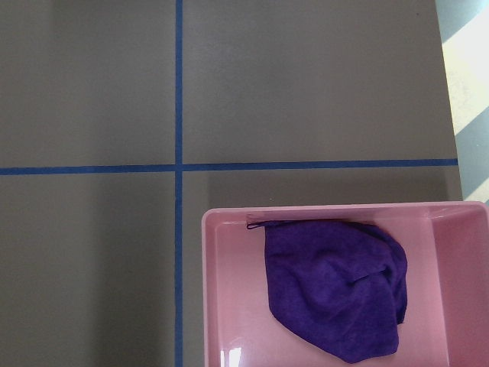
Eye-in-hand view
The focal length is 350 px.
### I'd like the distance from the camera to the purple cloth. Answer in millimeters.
around 443 mm

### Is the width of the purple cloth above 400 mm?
nope

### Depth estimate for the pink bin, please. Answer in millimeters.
around 472 mm

